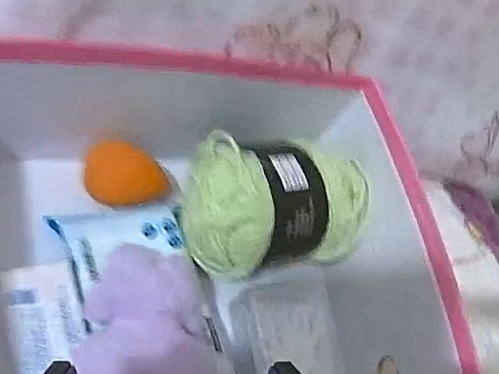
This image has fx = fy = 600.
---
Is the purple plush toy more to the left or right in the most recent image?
Left
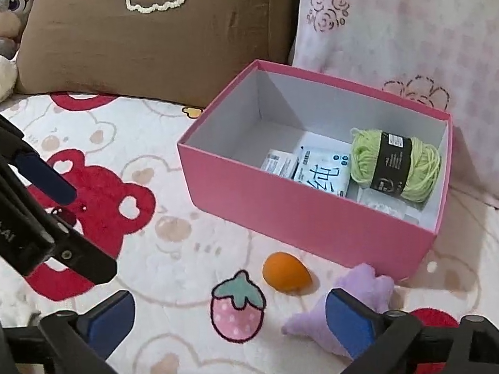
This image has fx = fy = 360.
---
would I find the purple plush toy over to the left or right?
Right
